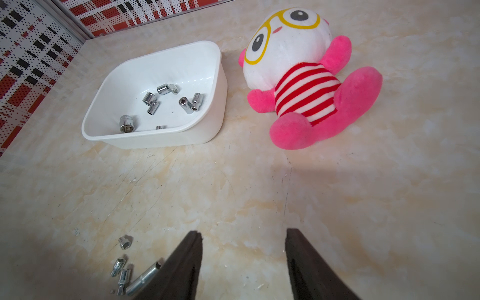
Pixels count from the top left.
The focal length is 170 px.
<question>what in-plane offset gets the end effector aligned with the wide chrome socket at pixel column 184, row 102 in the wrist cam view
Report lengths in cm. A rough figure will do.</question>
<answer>10 cm to the left; 2 cm up</answer>
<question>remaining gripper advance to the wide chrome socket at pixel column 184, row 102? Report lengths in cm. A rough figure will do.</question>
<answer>24 cm</answer>
